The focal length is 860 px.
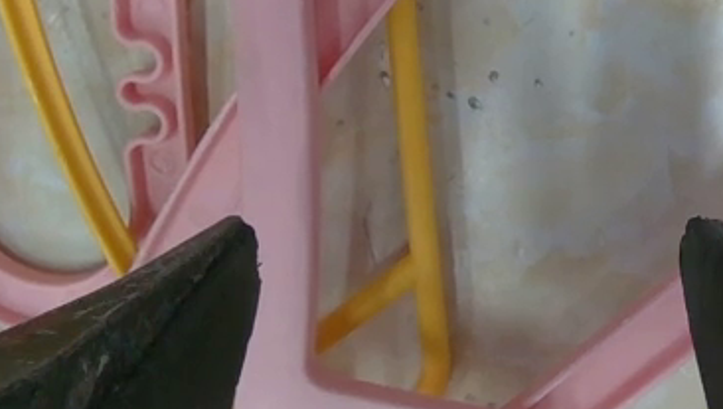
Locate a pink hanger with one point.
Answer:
(271, 72)

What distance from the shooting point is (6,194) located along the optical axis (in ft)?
0.762

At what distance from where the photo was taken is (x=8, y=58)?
0.220 m

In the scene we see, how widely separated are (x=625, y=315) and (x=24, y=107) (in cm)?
15.3

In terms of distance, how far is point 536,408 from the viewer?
186 millimetres

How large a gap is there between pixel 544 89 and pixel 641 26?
1.01 inches

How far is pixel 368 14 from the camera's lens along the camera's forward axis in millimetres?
172

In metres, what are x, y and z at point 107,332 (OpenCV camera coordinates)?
(-0.027, 0.013, 0.099)

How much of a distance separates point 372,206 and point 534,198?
0.038 metres

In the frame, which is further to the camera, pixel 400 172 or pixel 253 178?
pixel 400 172

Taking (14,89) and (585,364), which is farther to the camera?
(14,89)

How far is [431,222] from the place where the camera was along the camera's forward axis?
199mm

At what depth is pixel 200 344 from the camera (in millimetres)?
124

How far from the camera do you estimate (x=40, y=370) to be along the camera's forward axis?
88 mm

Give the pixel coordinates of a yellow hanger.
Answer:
(405, 72)

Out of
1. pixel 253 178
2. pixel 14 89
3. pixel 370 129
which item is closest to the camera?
pixel 253 178

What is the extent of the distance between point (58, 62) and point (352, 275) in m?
0.088

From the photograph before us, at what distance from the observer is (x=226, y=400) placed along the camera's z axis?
0.139 m

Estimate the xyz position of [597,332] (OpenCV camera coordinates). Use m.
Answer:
(0.052, 0.028, 0.184)
